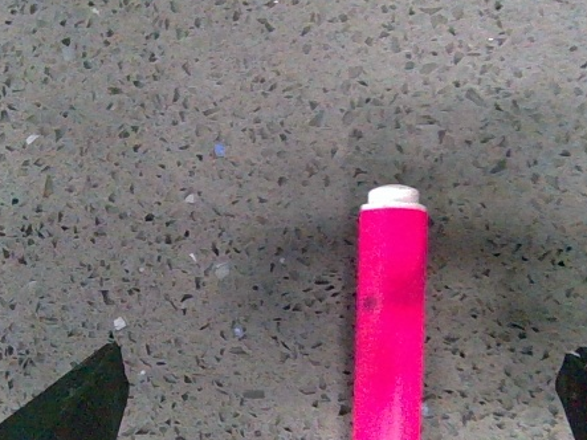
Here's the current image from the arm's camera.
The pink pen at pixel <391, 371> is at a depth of 4.6 inches.
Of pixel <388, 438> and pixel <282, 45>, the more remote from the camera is pixel <282, 45>.
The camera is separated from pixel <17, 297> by 5.3 inches.
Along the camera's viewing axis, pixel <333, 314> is 5.1 inches out.
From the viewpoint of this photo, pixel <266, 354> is 5.1 inches away.
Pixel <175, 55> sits 5.5 inches from the camera.
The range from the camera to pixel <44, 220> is 5.4 inches.
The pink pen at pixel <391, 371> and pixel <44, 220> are 3.7 inches apart.
